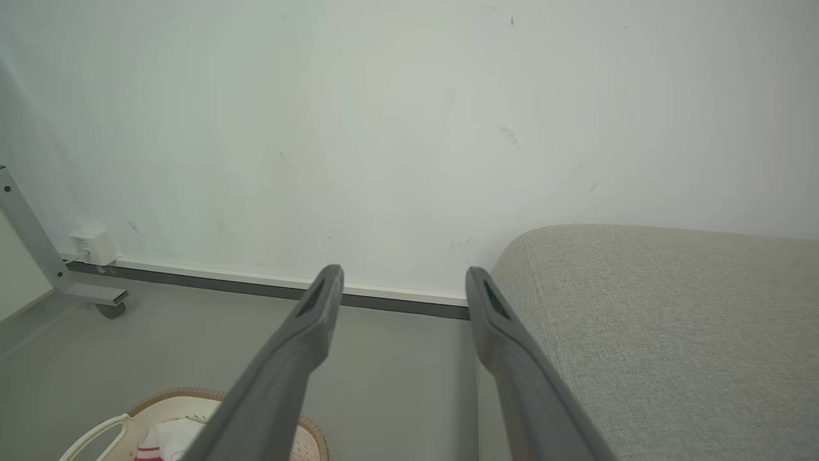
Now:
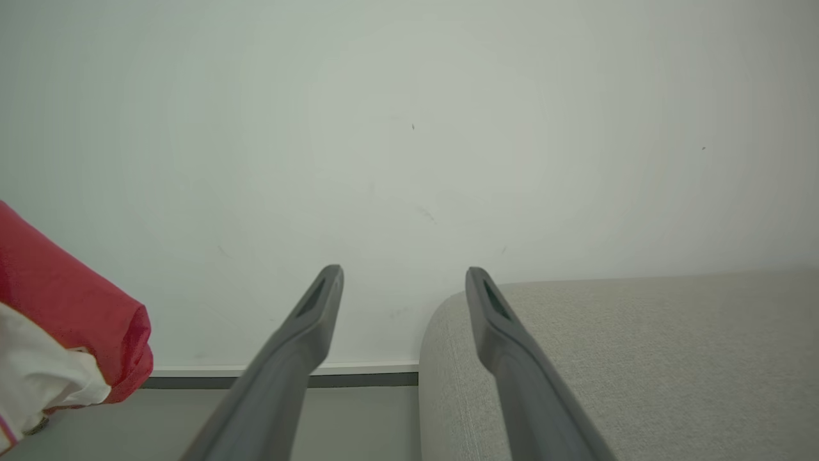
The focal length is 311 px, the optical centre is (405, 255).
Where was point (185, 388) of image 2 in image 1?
[247, 294]
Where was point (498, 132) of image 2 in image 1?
[621, 33]
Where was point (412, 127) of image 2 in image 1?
[512, 19]
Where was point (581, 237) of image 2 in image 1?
[693, 182]
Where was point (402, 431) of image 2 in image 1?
[450, 361]
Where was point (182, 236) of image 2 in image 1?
[246, 140]
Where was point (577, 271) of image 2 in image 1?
[676, 222]
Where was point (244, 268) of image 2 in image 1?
[306, 180]
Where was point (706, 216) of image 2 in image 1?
out of view
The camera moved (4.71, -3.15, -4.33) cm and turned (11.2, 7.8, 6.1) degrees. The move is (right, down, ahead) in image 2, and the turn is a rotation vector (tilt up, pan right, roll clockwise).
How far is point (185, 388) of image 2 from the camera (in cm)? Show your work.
In image 1: (247, 294)
Lens distortion: small
With the camera's turn undone = (247, 294) rotated by (-11.2, -7.8, -6.1) degrees = (188, 386)
Disparity in x = 188 − 185 = 3 px, too small to triangulate
Depth ≈ 78.1 cm
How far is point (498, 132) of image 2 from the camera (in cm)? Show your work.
In image 1: (621, 33)
Lens distortion: too large to triangulate
Depth ≈ 56.0 cm
